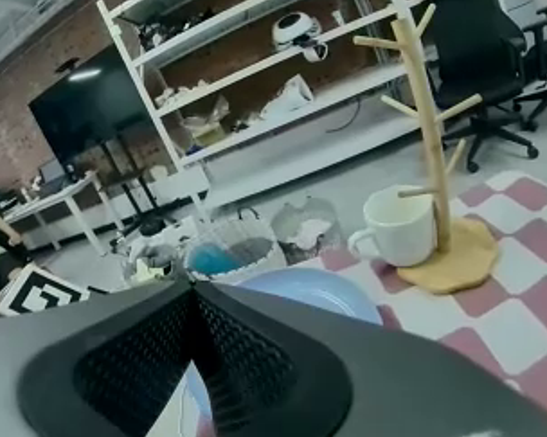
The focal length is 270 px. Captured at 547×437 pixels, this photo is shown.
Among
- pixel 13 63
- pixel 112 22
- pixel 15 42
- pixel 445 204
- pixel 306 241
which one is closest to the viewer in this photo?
pixel 445 204

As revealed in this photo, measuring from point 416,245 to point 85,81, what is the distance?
2419 millimetres

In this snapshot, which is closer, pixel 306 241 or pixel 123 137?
pixel 306 241

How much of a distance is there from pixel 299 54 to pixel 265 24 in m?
0.413

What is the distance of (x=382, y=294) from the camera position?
1.359 feet

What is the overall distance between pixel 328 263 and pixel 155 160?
247.8cm

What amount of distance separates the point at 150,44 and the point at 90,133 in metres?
0.988

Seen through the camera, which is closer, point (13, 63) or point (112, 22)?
point (112, 22)

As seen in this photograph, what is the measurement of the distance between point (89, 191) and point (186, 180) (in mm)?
1474

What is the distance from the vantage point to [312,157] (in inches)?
87.81

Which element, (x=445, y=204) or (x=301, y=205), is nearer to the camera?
(x=445, y=204)

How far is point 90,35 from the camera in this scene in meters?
1.816

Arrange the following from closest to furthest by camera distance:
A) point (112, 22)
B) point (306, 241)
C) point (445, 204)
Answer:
1. point (445, 204)
2. point (306, 241)
3. point (112, 22)

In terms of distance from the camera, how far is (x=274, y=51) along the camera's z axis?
2110mm

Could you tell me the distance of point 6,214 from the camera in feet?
7.097

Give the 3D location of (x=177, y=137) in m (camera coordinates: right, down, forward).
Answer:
(-0.894, -0.750, 2.370)

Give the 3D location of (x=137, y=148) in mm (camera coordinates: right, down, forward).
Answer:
(-1361, -679, 2450)

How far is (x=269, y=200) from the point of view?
2.325 metres

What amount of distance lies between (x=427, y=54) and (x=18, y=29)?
3908mm

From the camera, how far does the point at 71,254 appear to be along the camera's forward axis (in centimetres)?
262.4

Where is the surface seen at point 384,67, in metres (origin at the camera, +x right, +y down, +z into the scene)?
(0.974, -1.173, 2.039)

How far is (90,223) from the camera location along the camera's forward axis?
2793mm

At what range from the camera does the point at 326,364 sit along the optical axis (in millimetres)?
86
